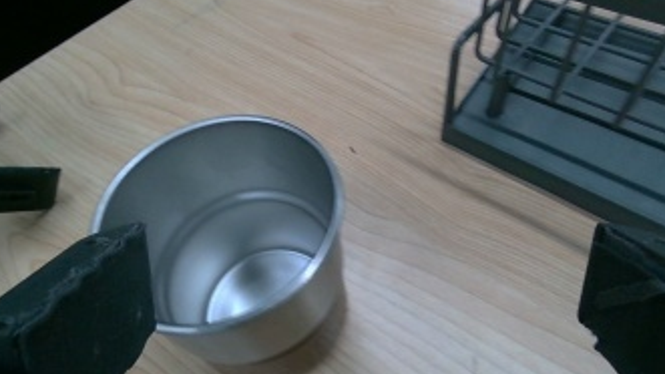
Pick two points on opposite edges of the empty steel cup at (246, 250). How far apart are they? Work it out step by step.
Real size: about 8.5 cm
Edges: (172, 133), (303, 338)
Apparent size = sqrt((303 - 172)^2 + (338 - 133)^2) = 243 px
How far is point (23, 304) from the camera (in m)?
0.059
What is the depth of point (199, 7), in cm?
35.9
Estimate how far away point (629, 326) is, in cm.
7.3
